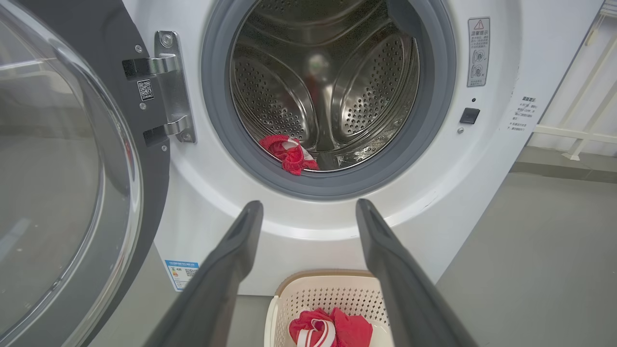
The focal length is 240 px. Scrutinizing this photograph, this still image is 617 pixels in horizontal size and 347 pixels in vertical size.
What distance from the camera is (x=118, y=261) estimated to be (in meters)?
0.202

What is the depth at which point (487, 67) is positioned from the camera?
29.6 centimetres

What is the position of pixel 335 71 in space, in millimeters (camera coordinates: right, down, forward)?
(74, -313, 618)

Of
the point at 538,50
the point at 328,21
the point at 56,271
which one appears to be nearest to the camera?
the point at 56,271

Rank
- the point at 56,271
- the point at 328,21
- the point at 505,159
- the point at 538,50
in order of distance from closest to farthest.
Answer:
the point at 56,271 < the point at 538,50 < the point at 505,159 < the point at 328,21

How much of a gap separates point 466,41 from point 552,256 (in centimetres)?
92.6

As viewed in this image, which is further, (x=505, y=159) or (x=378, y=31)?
(x=378, y=31)

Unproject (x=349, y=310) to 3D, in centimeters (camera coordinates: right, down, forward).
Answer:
(9.6, 28.3, 53.7)

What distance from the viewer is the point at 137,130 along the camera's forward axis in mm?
250

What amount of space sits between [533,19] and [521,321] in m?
0.696

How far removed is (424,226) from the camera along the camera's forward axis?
42.8 centimetres

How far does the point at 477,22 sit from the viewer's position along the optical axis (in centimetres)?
26.8

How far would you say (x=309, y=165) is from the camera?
474 millimetres

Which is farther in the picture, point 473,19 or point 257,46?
point 257,46

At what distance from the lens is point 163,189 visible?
308 mm

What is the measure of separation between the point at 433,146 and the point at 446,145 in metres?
0.020

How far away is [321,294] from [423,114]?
407mm

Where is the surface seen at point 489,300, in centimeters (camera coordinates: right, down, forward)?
(49.8, 30.7, 62.0)

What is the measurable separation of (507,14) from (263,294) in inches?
25.02

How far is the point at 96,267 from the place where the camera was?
208 millimetres

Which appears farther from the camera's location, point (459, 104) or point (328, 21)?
point (328, 21)

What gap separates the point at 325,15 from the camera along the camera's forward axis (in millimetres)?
543

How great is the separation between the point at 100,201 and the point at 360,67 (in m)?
0.617
